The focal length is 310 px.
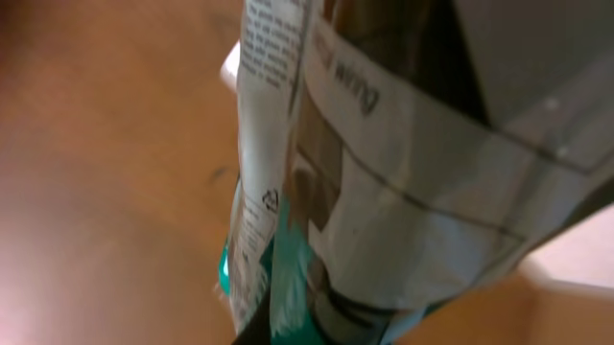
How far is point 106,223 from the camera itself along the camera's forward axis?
0.330m

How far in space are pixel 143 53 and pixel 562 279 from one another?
87.9cm

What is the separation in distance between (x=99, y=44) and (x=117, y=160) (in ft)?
0.438

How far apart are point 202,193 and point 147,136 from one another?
0.301 feet

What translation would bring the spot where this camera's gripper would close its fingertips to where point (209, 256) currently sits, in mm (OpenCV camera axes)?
(-115, 69, 284)

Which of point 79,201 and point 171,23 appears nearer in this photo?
point 79,201

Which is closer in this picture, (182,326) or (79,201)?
(79,201)

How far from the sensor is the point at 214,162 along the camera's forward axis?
0.397m

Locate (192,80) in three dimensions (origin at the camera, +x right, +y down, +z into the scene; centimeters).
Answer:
(-14.3, -11.5, 39.6)

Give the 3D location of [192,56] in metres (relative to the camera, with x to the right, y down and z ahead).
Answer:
(-0.144, -0.149, 0.400)

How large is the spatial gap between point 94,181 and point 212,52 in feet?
0.707

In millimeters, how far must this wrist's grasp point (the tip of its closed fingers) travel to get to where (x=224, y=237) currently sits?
316

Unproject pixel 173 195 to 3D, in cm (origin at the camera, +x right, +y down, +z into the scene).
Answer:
(-15.5, 2.8, 36.7)

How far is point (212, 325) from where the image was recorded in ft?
1.214

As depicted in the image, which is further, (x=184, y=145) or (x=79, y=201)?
(x=184, y=145)

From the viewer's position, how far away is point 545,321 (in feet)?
2.222

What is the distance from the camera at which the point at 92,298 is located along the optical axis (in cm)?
31.5

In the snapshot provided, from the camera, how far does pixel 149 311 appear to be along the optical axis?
339 mm

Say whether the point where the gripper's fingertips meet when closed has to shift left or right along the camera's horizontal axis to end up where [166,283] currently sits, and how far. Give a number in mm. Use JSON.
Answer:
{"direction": "left", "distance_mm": 156}

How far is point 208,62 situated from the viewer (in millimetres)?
409

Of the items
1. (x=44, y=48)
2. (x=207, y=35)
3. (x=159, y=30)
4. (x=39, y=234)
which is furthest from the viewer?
(x=207, y=35)

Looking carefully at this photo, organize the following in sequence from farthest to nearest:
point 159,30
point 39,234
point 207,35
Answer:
point 207,35, point 159,30, point 39,234

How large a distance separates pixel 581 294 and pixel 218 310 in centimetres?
75.1

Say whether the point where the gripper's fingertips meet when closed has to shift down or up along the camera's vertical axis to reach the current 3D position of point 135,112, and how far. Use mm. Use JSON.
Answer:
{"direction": "up", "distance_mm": 103}

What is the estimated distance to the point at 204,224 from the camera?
1.248ft

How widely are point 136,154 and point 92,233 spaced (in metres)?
0.094

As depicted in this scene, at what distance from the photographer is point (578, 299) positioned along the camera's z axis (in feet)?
2.143
